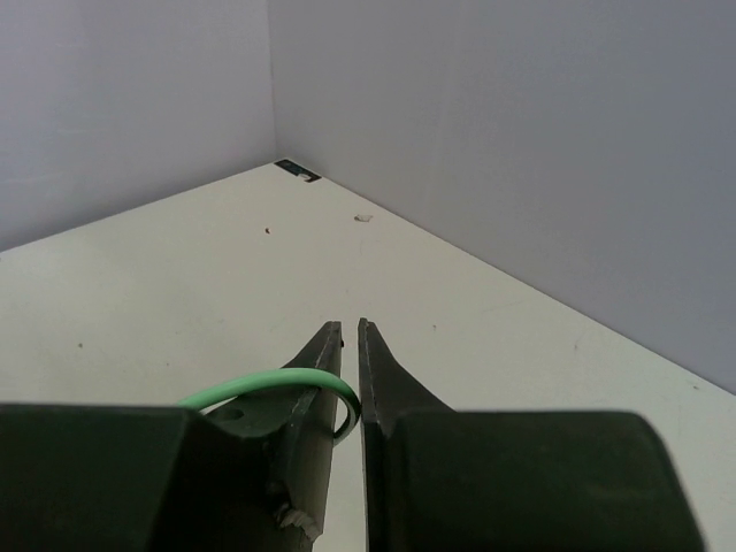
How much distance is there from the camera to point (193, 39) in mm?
703

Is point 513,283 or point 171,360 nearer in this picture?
point 171,360

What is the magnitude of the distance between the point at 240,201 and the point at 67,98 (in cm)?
27.8

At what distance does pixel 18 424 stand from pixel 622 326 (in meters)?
0.65

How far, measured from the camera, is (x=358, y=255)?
2.199 ft

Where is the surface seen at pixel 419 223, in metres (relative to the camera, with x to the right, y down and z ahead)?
(0.084, -0.098, 0.745)

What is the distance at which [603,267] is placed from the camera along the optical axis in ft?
1.84

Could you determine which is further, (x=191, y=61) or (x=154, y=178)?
(x=154, y=178)

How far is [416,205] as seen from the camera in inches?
28.82

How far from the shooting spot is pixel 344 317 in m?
0.56

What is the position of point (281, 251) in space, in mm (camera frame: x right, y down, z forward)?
(-129, -47, 665)

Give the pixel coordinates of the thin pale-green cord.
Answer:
(267, 385)

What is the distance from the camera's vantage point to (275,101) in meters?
0.87

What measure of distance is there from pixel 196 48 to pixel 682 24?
654mm

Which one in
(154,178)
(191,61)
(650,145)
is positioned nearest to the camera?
(650,145)

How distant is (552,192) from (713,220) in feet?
0.56

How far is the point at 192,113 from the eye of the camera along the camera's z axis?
757 millimetres

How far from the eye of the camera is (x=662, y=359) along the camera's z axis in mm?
543
